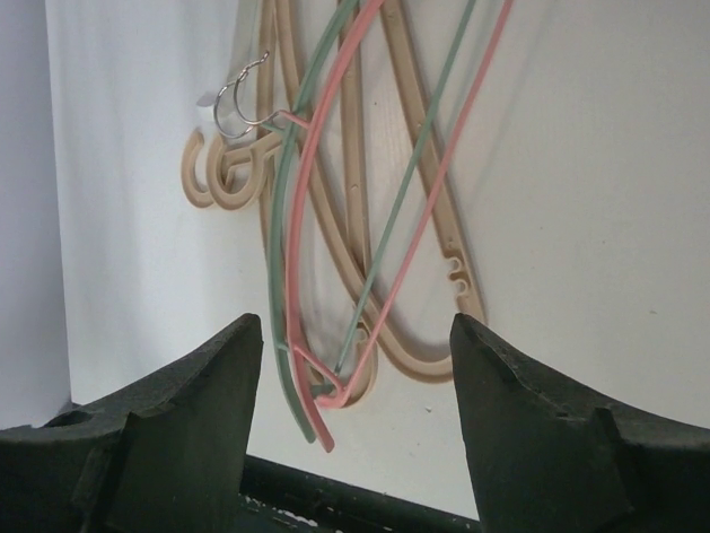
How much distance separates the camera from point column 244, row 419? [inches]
4.9
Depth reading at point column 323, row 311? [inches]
15.2
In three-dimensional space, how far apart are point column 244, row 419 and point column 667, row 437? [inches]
3.9
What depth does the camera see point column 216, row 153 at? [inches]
17.7
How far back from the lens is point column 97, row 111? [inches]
23.9
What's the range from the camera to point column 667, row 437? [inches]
2.1
